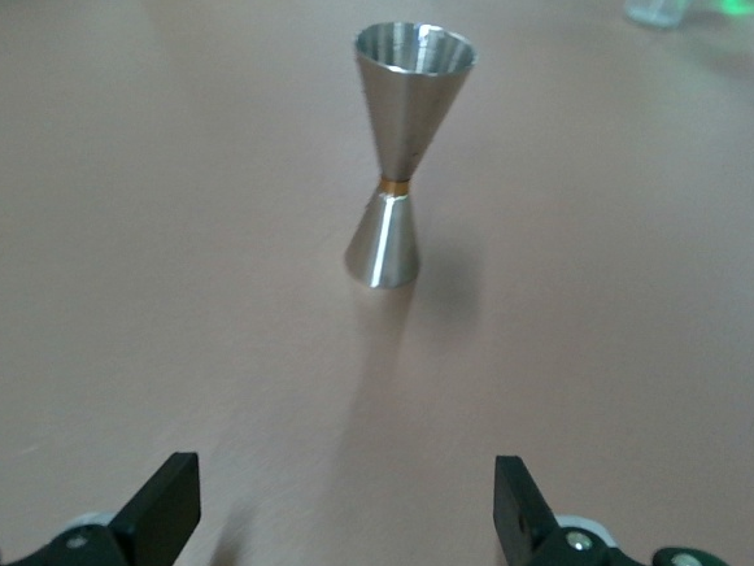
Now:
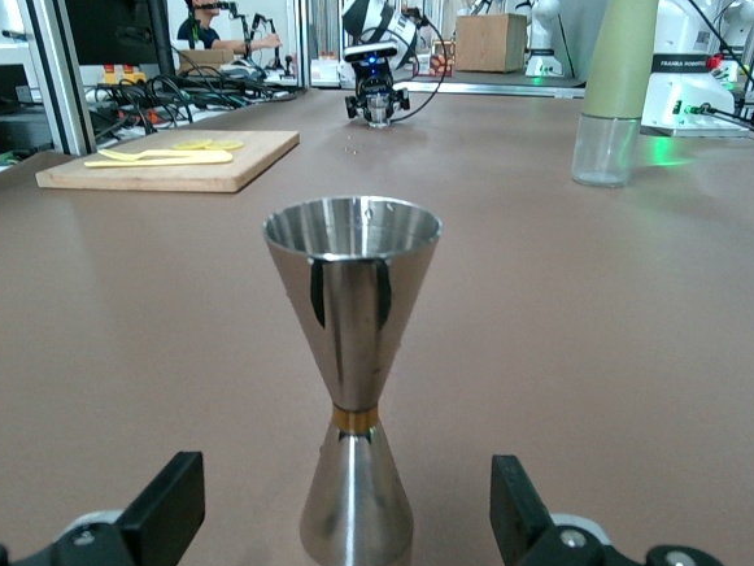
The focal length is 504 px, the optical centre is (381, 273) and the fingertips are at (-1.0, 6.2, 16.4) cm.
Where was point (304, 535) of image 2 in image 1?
[348, 259]
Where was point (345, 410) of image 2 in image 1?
[388, 179]
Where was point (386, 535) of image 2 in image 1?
[401, 268]
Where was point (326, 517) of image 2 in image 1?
[365, 248]
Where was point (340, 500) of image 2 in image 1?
[376, 240]
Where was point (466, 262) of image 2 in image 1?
[497, 84]
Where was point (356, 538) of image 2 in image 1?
[382, 266]
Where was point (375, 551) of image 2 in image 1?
[393, 276]
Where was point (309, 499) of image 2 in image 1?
[355, 236]
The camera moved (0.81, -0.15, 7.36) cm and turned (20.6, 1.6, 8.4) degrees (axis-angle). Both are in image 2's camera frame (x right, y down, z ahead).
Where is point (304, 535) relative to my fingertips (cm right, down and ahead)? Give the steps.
Same point in image 1: (348, 259)
Lens distortion: small
Corrected for the turn = (348, 259) rotated by (-20.6, -1.6, -8.4) degrees = (344, 453)
Parallax in y = 453 − 535 = -82 px
Pixels from centre = 453 − 273 = 180 px
Depth = (focal length × move down − pixels from centre × move ahead) ÷ parallax = (504 × (-0.15) − 180 × 7.36) ÷ (-82) = (-75.6 − 1324.8) ÷ (-82) = -1400.4 ÷ (-82) = 17.1 cm
Right of the camera = (x − centre x) × depth ÷ focal length = (304 − 381) × 17.1 ÷ 504 = -2.6 cm
Down from the camera = (y − centre y) × depth ÷ focal length = (535 − 273) × 17.1 ÷ 504 = 8.9 cm
Offset = (right, down, depth) − fingertips = (-2.6, 8.9, 17.1) − (-1.0, 6.2, 16.4) = (-1.6, 2.7, 0.7) cm
If I closed now, would that point be between the fingertips? no
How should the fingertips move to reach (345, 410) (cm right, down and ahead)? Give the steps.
Same point in image 1: (388, 179)
Lens distortion: small
Corrected for the turn = (388, 179) rotated by (-20.6, -1.6, -8.4) degrees = (373, 363)
Parallax in y = 363 − 410 = -47 px
Pixels from centre = 363 − 273 = 90 px
Depth = (focal length × move down − pixels from centre × move ahead) ÷ parallax = (504 × (-0.15) − 90 × 7.36) ÷ (-47) = (-75.6 − 662.4) ÷ (-47) = -738 ÷ (-47) = 15.7 cm
Right of the camera = (x − centre x) × depth ÷ focal length = (345 − 381) × 15.7 ÷ 504 = -1.1 cm
Down from the camera = (y − centre y) × depth ÷ focal length = (410 − 273) × 15.7 ÷ 504 = 4.3 cm
Offset = (right, down, depth) − fingertips = (-1.1, 4.3, 15.7) − (-1.0, 6.2, 16.4) = (-0.1, -1.9, -0.7) cm
If I closed now, would that point be between the fingertips? no
